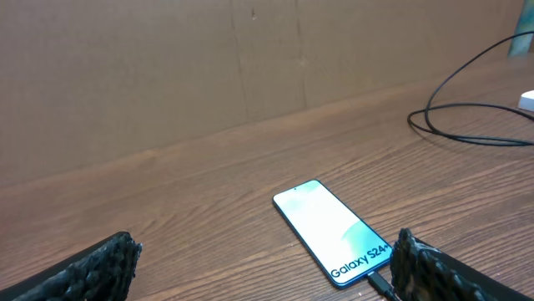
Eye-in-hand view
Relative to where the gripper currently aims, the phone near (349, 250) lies 9cm to the right and 15cm down.
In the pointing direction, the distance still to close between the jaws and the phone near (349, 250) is 14cm.
